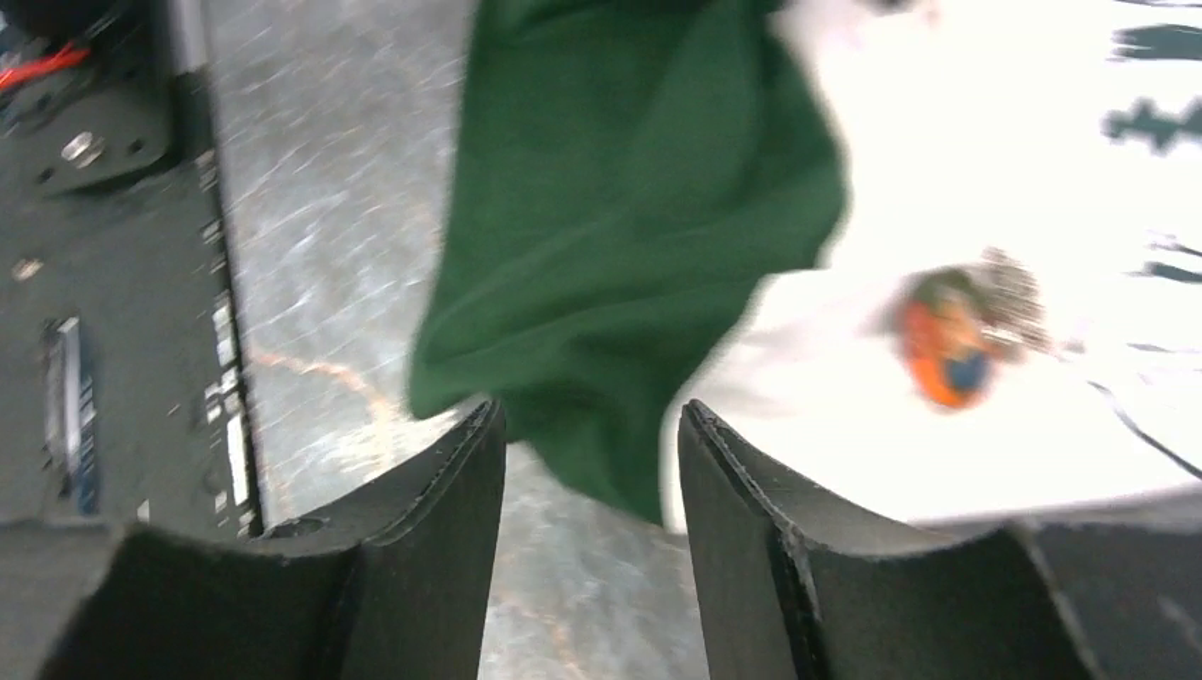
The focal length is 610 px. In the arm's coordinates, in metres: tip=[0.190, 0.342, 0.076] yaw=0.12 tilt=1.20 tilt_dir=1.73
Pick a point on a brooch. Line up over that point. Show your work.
Brooch: pixel (948, 340)
Going straight down, the gripper lands at: (604, 437)
Offset right in the picture ≈ 0.108 m
Offset up in the picture ≈ 0.029 m
Picture right, in the arm's axes = (cos(yaw), sin(yaw)) = (cos(0.12), sin(0.12)) = (0.993, 0.120)
Picture up, in the arm's axes = (-sin(yaw), cos(yaw)) = (-0.120, 0.993)
Move = offset right × picture right + offset up × picture up = 0.108 × (0.993, 0.120) + 0.029 × (-0.120, 0.993) = (0.104, 0.042) m
New position = tip + move = (0.190, 0.342) + (0.104, 0.042) = (0.294, 0.384) m
Distance to move = √(0.104² + 0.042²) = 0.112 m
Lined up to begin with (within 0.02 m)? 0.112 ≥ 0.02, so no
